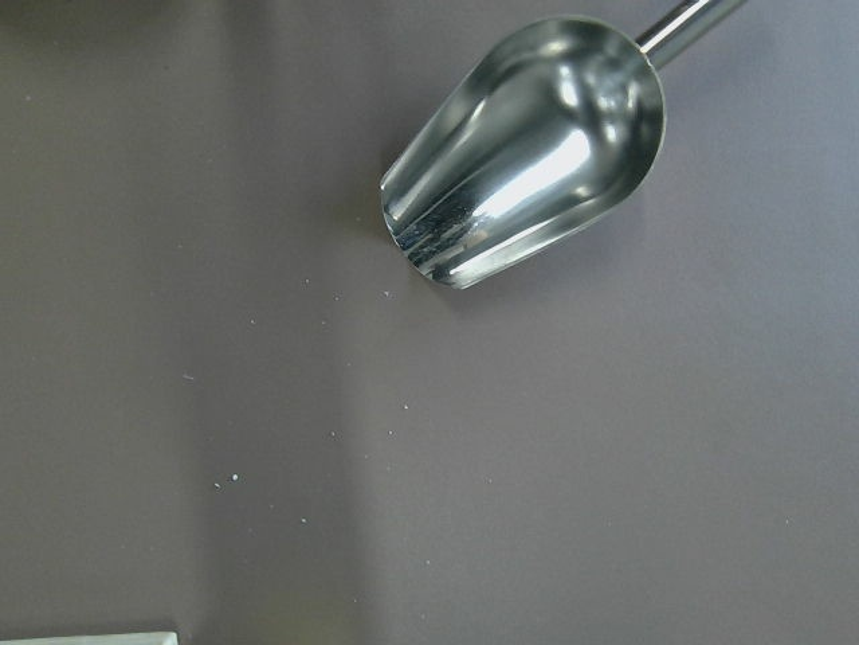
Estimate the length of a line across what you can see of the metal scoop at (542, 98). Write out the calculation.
Actual size ~ 9.3 cm
Edge pixels: (491, 50), (635, 185)
Size in pixels = sqrt((635 - 491)**2 + (185 - 50)**2) = 197 px
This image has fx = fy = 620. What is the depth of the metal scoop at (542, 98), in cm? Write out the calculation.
Depth = focal length * actual size / size in pixels = 620 * 9.3 / 197 = 29.3 cm
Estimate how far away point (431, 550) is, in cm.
34.1
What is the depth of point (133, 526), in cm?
34.4
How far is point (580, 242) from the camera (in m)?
0.33
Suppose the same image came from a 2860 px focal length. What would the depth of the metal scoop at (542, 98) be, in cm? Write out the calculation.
Depth = focal length * actual size / size in pixels = 2860 * 9.3 / 197 = 135.0 cm
